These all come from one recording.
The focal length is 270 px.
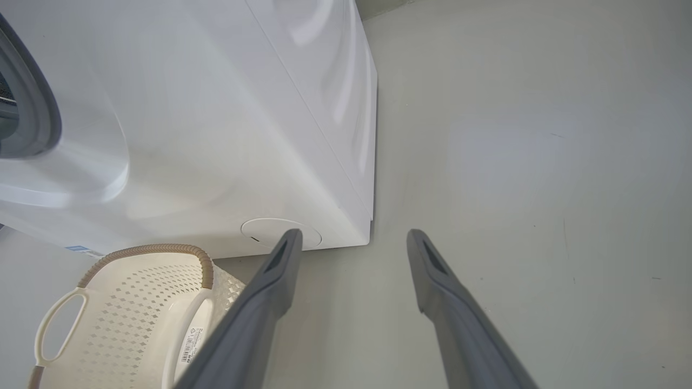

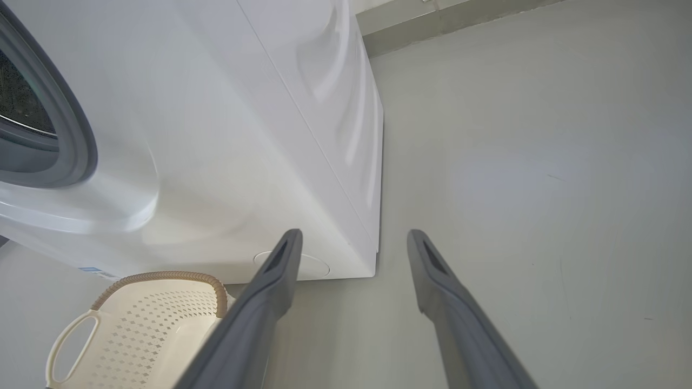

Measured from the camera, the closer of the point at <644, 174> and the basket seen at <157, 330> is the point at <644, 174>.
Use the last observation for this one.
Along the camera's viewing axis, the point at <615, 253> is 31 cm out.
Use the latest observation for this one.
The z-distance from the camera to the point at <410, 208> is 46 cm.
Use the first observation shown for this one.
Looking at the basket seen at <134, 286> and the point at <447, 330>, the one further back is the basket seen at <134, 286>.
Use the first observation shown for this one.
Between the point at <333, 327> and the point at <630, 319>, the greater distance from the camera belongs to the point at <333, 327>.
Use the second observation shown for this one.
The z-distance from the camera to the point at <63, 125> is 22 cm.
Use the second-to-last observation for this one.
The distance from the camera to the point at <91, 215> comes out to 35 cm.
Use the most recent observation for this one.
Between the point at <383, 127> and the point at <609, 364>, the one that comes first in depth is the point at <609, 364>.
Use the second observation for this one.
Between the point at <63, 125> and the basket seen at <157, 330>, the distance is 41 cm.
